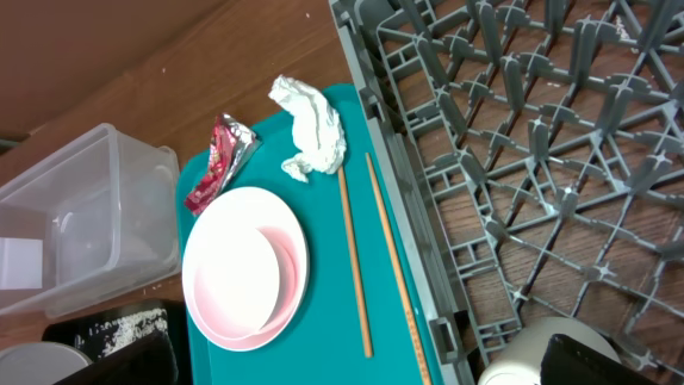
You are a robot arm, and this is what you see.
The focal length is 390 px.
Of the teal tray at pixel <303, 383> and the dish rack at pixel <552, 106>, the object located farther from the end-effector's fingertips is the teal tray.
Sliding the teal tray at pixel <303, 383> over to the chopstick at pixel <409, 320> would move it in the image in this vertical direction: up.
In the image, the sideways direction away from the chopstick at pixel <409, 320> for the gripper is left.
